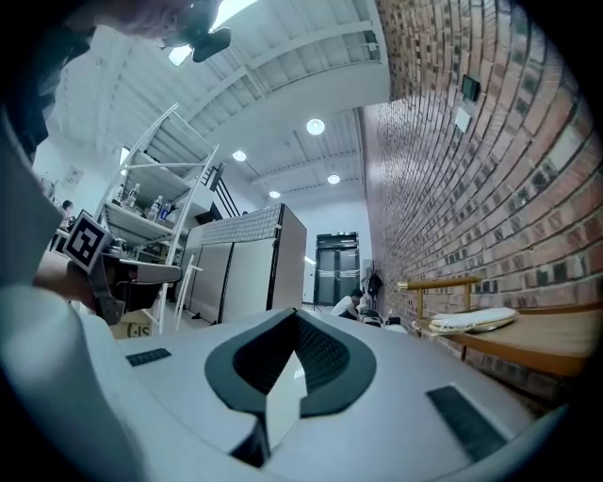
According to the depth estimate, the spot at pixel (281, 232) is 5.8 ft from the camera.
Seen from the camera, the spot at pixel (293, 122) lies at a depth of 4.7 ft.
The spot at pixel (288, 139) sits 16.0 ft from the camera.
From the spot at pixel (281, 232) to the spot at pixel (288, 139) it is 16.0 ft.
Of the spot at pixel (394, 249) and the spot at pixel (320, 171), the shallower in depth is the spot at pixel (394, 249).
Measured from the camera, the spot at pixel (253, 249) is 6.1 ft away.
